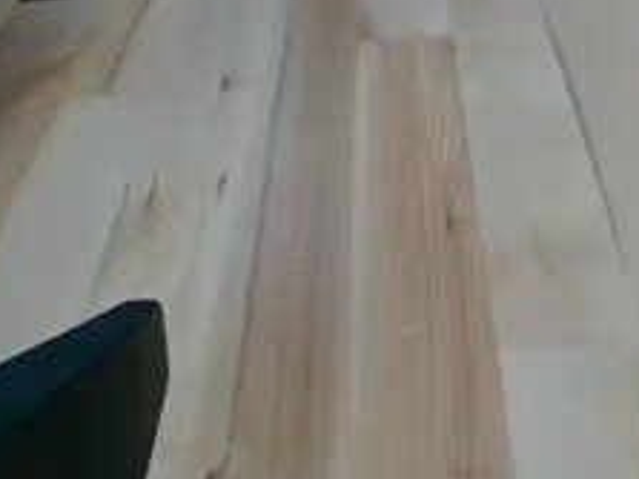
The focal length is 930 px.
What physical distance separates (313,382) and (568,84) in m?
0.18

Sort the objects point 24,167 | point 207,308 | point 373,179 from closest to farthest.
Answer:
point 207,308
point 373,179
point 24,167

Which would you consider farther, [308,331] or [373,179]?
[373,179]

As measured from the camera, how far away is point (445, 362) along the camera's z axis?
0.27 metres

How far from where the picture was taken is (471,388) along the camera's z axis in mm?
258

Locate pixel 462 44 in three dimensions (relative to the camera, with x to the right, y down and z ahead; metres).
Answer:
(0.065, -0.087, 0.408)

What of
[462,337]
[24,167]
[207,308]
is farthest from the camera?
[24,167]

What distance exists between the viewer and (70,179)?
0.37 meters

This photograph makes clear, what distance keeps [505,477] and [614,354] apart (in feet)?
0.17

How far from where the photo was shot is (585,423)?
0.796 ft

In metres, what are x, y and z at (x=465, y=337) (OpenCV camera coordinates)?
(0.044, 0.028, 0.273)

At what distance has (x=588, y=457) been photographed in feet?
0.77

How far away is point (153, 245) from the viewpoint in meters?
0.33

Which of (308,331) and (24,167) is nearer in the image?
(308,331)

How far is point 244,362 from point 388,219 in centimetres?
7.5

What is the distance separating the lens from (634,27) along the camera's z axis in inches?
15.69

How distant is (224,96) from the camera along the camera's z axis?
40.1 cm

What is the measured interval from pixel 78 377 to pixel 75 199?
27.8 cm

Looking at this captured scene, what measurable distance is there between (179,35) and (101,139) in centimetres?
8.9

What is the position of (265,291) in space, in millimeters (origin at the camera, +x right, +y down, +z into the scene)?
(-16, 16, 302)

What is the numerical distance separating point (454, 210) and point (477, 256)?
2.6cm

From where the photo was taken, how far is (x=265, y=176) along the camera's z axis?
1.149 feet

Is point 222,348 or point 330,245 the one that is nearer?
point 222,348
